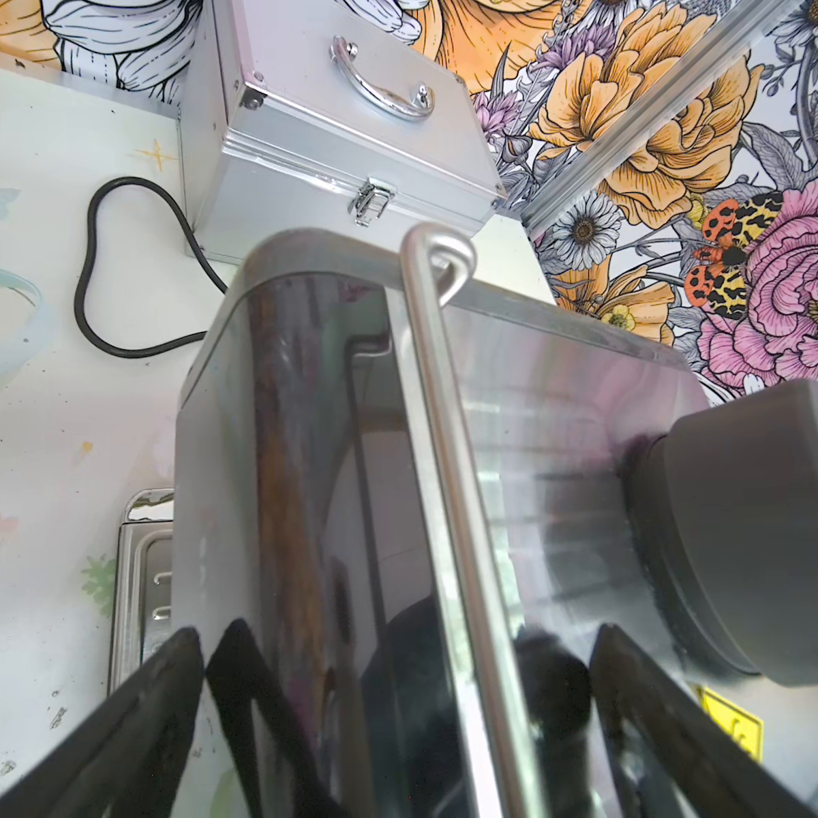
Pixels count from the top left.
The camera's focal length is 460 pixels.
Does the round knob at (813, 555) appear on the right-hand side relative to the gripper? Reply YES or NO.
YES
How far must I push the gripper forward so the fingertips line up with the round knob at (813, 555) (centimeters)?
2.0
